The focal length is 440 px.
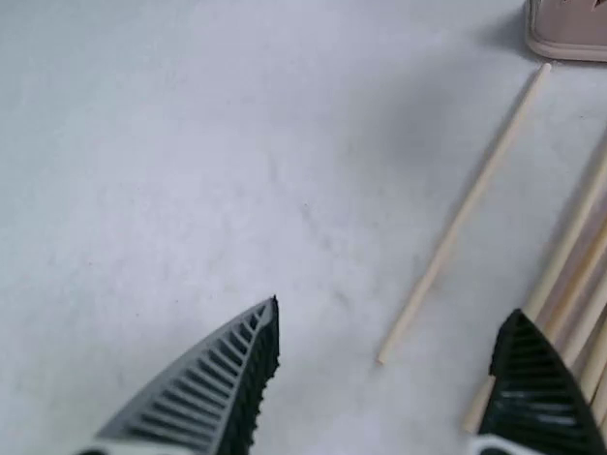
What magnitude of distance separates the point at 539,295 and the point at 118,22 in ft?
1.256

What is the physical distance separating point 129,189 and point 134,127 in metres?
0.055

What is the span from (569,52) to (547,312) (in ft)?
0.507

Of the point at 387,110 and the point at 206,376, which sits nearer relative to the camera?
the point at 206,376

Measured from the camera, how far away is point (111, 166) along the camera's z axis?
0.954 ft

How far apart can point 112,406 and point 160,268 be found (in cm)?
7.1

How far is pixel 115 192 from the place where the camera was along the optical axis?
0.277m

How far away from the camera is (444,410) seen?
177mm

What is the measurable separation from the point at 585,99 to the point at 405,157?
0.328 feet

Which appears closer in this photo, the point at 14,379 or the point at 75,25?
the point at 14,379

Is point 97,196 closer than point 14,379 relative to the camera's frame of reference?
No

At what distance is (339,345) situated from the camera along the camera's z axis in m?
0.199

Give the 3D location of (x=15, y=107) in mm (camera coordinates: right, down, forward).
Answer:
(-227, -94, 346)

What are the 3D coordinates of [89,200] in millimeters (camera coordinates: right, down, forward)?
(-136, -17, 278)

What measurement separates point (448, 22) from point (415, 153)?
111mm

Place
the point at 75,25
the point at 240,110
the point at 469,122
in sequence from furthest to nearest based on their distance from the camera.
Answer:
the point at 75,25 → the point at 240,110 → the point at 469,122

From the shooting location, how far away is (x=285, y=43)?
31.8cm

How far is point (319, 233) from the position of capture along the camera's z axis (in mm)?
231

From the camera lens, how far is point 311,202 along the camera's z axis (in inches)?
9.55

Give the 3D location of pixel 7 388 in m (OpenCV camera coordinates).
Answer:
(-0.151, 0.082, 0.223)

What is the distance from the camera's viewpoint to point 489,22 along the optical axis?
0.928 feet

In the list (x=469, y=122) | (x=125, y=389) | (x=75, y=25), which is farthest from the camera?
(x=75, y=25)

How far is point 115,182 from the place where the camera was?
0.282 metres
